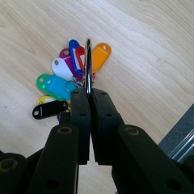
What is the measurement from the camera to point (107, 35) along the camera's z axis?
0.794 ft

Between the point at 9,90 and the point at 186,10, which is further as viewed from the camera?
the point at 186,10

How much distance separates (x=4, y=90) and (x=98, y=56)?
13.1cm

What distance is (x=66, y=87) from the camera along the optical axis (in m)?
0.223

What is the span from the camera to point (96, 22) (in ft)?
0.773

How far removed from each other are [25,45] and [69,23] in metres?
0.063

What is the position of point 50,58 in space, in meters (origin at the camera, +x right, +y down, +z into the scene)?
(-0.062, -0.051, 0.227)

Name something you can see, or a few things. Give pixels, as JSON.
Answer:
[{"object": "key ring", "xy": [88, 66]}]

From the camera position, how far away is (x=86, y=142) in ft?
0.267

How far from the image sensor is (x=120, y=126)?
0.079 meters

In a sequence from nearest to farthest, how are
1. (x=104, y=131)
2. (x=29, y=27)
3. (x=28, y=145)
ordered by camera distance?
1. (x=104, y=131)
2. (x=29, y=27)
3. (x=28, y=145)

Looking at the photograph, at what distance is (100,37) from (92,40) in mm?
12

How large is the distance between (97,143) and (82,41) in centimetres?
18.0

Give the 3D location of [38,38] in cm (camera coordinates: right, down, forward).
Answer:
(-7.6, -7.6, 22.0)

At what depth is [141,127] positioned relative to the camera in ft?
0.903

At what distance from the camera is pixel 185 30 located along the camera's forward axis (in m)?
0.269

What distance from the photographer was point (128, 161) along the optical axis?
0.210 feet

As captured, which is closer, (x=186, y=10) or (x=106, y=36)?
(x=106, y=36)
